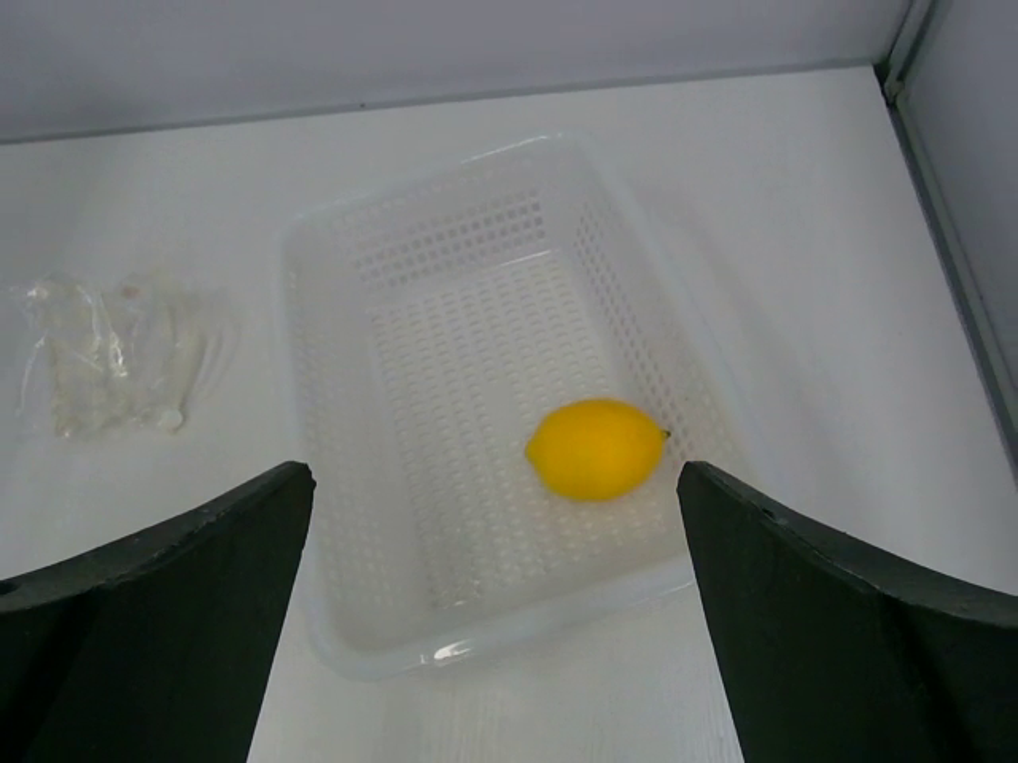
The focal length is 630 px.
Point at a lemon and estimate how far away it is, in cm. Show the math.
Location: (595, 449)
Edges: (543, 419), (646, 481)
Apparent span = sqrt((646 - 543)^2 + (481 - 419)^2) = 120 px
Actual span: about 7.9 cm
Depth = focal length * actual span / apparent span = 630 * 7.9 / 120 = 41.5 cm
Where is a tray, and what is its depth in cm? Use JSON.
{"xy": [398, 652], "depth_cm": 31.4}
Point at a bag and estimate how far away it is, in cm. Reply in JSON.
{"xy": [112, 358], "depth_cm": 56.5}
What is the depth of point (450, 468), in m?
0.466
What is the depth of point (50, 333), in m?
0.592
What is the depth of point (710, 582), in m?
0.127
